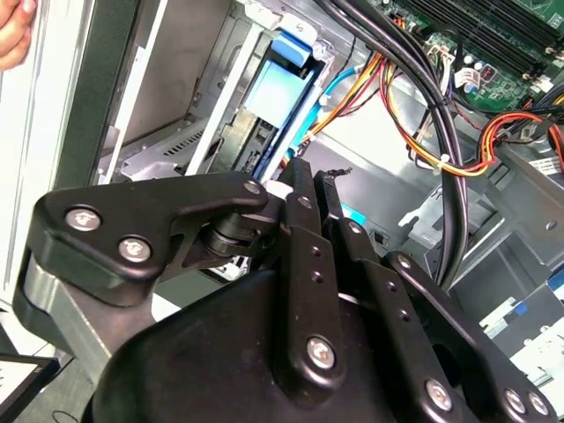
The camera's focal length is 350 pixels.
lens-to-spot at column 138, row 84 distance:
0.169 metres
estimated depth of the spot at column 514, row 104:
0.272 metres
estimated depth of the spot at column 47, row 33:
0.341 metres
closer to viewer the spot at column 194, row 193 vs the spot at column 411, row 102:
The spot at column 194, row 193
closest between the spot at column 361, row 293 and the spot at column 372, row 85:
The spot at column 361, row 293
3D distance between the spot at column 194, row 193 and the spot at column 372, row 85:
0.255 metres
